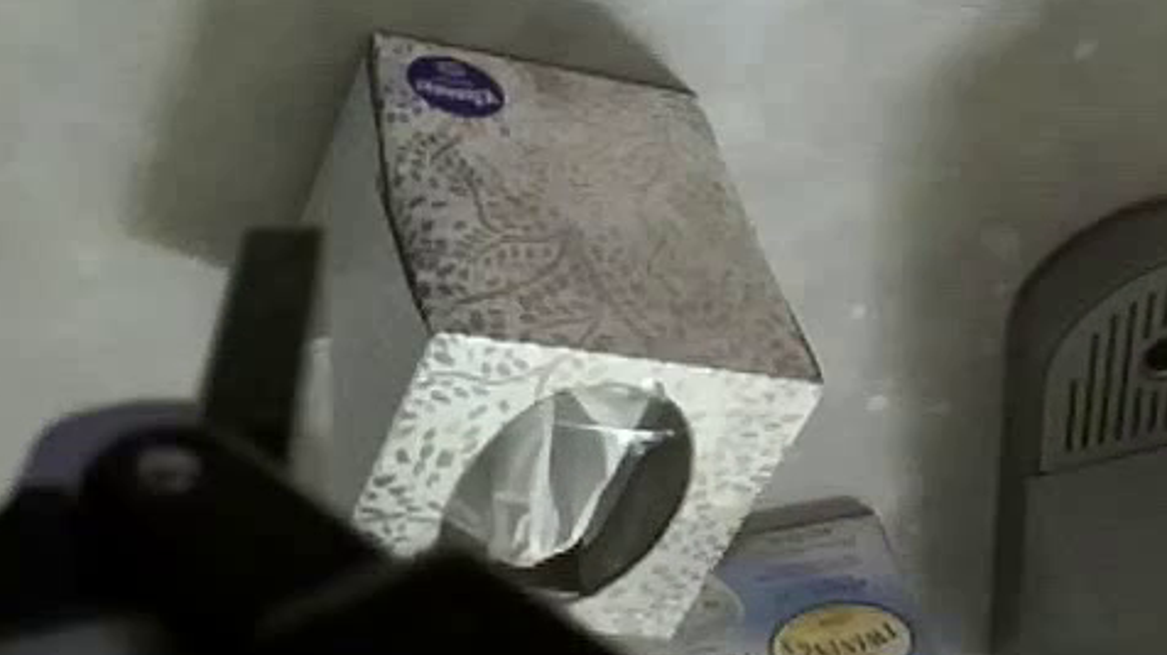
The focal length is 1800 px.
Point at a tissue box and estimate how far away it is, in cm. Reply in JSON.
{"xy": [560, 386], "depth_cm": 46.0}
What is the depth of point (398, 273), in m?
0.468
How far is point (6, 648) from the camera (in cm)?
11.0
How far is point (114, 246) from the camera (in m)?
0.582
